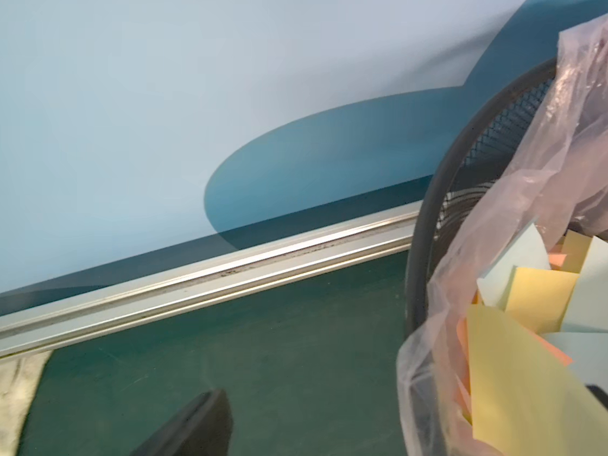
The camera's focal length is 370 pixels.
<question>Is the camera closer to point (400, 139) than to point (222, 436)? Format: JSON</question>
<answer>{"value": false}</answer>
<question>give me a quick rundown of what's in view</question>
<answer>A black mesh container lined with clear plastic is on the right, filled with yellow, pale blue and orange paper-like pieces. Behind it is a light and darker blue panel with a metallic rail along its lower edge, and the area below the rail is dark green. A blurry dark shape pokes in at the bottom.</answer>
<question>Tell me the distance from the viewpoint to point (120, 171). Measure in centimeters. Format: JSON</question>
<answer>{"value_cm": 30.0}</answer>
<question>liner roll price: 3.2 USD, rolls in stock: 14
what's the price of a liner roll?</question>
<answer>A liner roll costs 3.2 USD.</answer>
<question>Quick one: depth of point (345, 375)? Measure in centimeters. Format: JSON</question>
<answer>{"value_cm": 37.1}</answer>
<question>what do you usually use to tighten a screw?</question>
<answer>a screwdriver</answer>
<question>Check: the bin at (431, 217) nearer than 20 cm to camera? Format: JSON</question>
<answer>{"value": true}</answer>
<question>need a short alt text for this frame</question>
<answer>A black mesh basket with a plastic liner and colored paper pieces, beside a blue panel and a dark green surface.</answer>
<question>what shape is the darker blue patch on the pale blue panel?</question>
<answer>It's a rounded, curving blob with a smooth edge.</answer>
